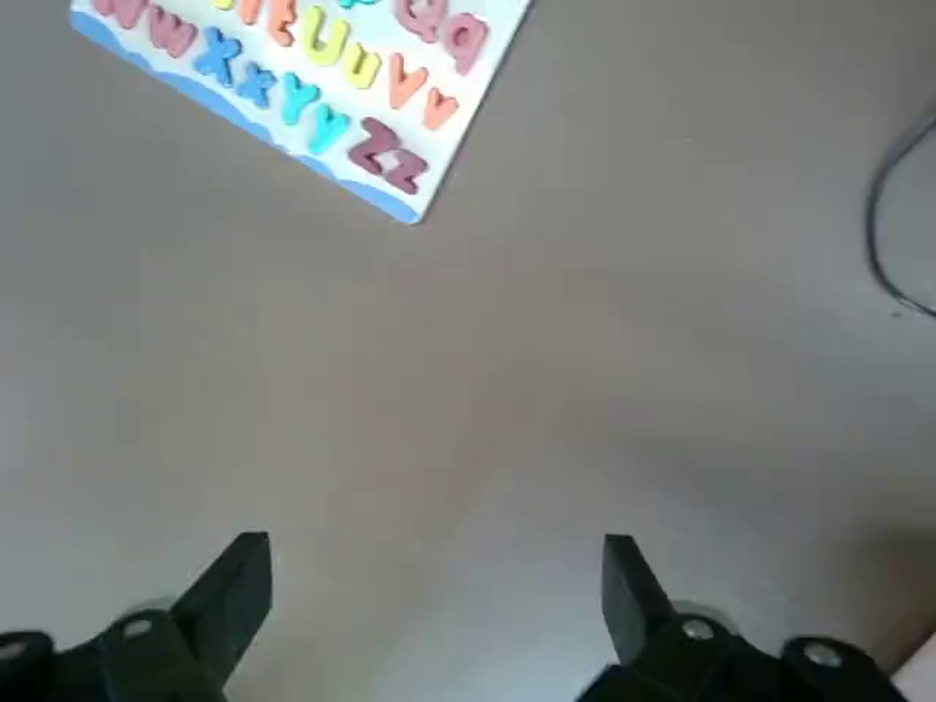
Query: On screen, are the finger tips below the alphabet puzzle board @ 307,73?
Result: yes
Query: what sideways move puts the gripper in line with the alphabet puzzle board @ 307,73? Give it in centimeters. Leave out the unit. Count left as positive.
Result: +10.9
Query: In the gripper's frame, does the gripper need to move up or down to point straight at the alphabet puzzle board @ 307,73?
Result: up
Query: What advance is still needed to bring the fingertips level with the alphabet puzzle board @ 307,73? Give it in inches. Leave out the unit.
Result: 10.3
